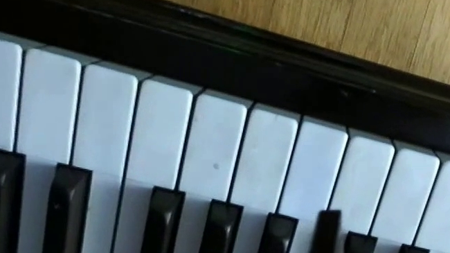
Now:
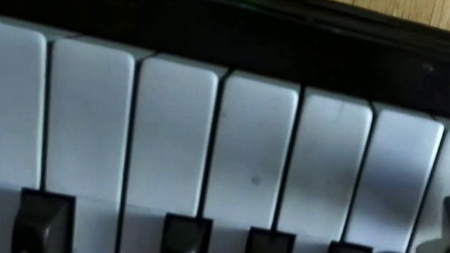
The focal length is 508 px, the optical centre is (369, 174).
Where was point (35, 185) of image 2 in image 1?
[66, 161]
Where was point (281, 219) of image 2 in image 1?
[233, 195]
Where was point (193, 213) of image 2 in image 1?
[172, 187]
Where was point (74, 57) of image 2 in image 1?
[98, 77]
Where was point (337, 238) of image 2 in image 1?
[273, 210]
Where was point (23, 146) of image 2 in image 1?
[60, 134]
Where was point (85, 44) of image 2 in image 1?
[105, 68]
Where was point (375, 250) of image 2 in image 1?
[300, 221]
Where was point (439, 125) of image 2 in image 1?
[345, 133]
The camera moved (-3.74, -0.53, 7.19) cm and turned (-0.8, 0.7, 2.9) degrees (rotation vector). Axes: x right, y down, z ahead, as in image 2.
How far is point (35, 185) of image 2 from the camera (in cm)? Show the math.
Match in image 1: (66, 161)
Lens distortion: small
Without the rotation = (66, 161) rotated by (0.8, -0.7, -2.9) degrees = (57, 169)
Shift in x = 57 - 35 = 22 px
Pixels from centre = 57 - 369 = -312 px
Depth = (focal length * move right - pixels from centre * move ahead) / shift = (508 * (-3.74) - (-312) * 7.19) / 22 = (-1899.92 - (-2243.28)) / 22 = 343.36 / 22 = 15.6 cm
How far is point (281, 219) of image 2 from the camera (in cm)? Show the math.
Match in image 1: (233, 195)
Lens distortion: small
Without the rotation = (233, 195) rotated by (0.8, -0.7, -2.9) degrees = (227, 195)
Shift in x = 227 - 281 = -54 px
Pixels from centre = 227 - 369 = -142 px
Depth = (focal length * move right - pixels from centre * move ahead) / shift = (508 * (-3.74) - (-142) * 7.19) / (-54) = (-1899.92 - (-1020.98)) / (-54) = -878.94 / (-54) = 16.3 cm
